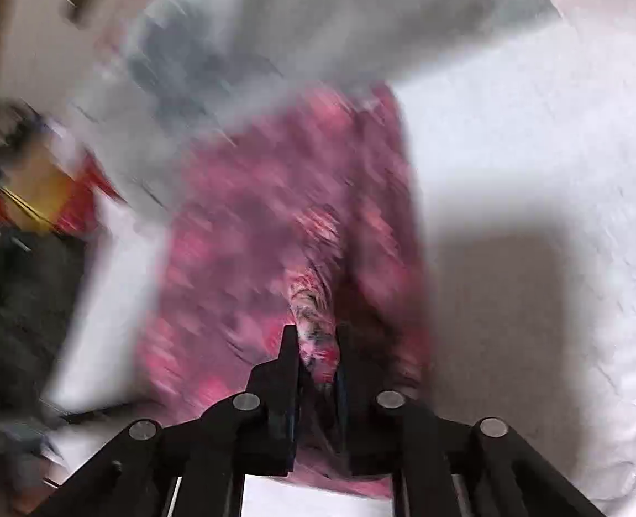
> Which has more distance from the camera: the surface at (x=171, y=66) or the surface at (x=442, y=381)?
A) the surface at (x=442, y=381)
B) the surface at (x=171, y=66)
B
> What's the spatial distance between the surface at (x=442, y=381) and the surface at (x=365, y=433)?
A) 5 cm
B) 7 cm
B
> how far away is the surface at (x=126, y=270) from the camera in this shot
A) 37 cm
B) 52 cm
B
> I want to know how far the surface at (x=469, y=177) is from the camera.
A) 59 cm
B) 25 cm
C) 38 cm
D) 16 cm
D
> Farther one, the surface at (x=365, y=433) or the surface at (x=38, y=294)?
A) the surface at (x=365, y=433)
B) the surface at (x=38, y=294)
B
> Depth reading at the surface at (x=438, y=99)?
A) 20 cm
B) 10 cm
A
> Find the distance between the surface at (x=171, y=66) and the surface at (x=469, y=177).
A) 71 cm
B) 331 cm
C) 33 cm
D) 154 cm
C
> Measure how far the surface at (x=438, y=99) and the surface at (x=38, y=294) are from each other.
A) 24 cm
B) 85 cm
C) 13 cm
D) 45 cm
B
